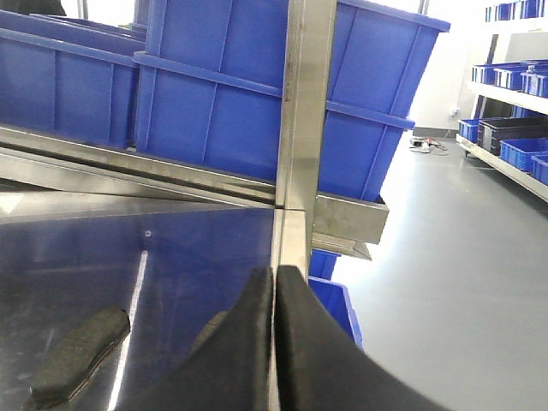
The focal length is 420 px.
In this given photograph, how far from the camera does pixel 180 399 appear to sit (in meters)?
0.06

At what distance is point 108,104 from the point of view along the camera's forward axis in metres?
0.76

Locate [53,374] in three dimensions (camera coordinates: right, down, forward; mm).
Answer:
(-159, 132, 307)

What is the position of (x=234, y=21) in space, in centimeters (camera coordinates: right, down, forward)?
(-6.3, -26.8, 67.0)

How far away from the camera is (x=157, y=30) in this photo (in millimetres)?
680

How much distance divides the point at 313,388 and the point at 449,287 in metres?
2.34

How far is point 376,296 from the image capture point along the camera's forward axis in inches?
80.62

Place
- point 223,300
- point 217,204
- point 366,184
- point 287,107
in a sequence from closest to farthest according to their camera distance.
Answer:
point 223,300 < point 287,107 < point 217,204 < point 366,184

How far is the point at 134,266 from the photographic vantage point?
475 millimetres

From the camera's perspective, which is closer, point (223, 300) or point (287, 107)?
point (223, 300)

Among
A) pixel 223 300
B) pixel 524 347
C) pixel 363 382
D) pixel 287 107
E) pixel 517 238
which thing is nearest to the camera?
pixel 363 382

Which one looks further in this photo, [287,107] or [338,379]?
[287,107]

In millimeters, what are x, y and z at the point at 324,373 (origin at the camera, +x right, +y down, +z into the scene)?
(8, 29, 68)

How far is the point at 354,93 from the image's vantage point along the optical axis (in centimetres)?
70.5

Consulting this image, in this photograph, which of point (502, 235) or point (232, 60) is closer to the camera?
point (232, 60)

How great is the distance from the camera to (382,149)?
2.410ft

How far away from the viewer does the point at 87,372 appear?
32.2cm

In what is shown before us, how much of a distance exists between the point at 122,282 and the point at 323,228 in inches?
15.13

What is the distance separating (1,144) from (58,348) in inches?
19.90

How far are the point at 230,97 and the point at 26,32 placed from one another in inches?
19.45

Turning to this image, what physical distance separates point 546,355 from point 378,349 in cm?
68.3

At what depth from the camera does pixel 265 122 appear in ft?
2.35
